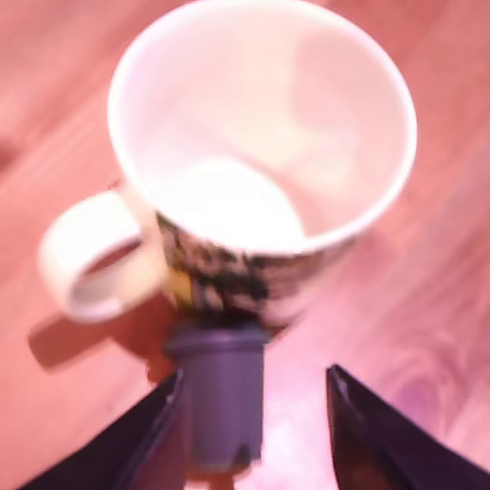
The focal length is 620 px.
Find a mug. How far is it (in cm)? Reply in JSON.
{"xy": [262, 115], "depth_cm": 21.7}
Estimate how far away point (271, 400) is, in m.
0.21
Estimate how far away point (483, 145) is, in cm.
26.4
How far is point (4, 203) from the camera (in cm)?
23.4
